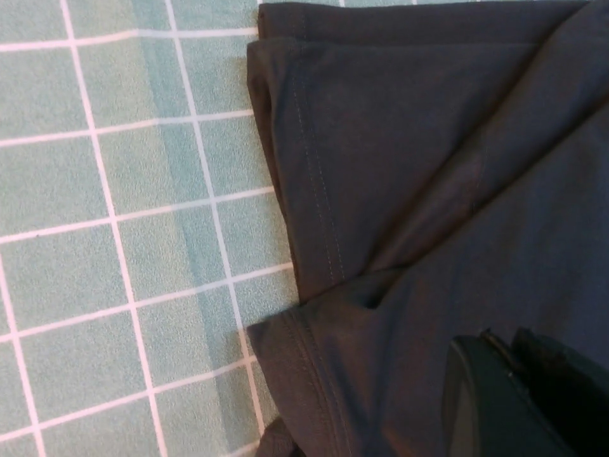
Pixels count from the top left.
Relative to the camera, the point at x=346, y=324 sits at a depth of 25 cm.
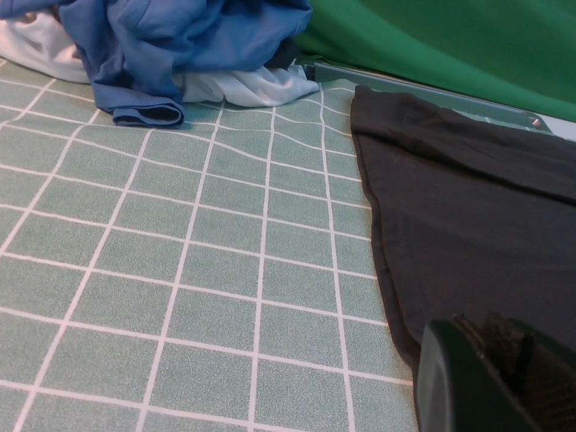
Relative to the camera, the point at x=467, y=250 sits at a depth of 40 cm.
